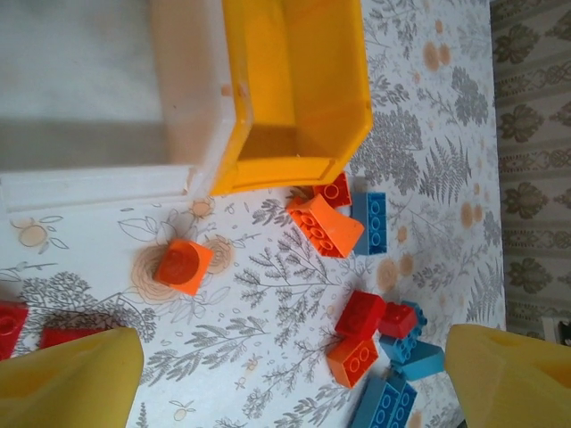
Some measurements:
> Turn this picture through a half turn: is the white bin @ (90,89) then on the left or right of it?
Right
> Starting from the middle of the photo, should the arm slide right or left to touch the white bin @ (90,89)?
Left
